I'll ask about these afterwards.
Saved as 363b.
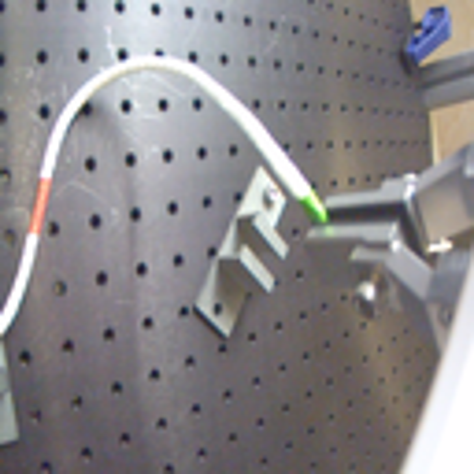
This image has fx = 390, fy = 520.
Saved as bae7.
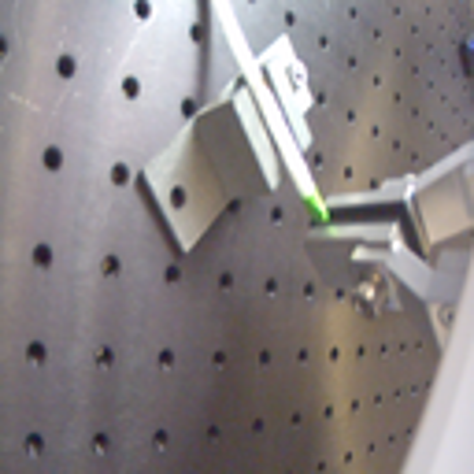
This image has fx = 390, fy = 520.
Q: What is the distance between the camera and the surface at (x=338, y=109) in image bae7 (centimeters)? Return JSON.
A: {"estimate_cm": 20.2}
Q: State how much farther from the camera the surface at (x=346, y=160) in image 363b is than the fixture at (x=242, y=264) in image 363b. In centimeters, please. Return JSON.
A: {"estimate_cm": 9.7}
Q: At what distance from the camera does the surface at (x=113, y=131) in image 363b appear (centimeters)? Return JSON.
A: {"estimate_cm": 21.6}
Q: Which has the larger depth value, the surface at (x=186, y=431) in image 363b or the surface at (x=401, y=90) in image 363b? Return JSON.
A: {"estimate": "surface at (x=401, y=90) in image 363b"}
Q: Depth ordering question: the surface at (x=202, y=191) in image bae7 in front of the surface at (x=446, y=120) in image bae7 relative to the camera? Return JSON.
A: {"estimate": true}
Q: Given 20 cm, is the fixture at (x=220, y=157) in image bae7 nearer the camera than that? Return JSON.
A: {"estimate": true}
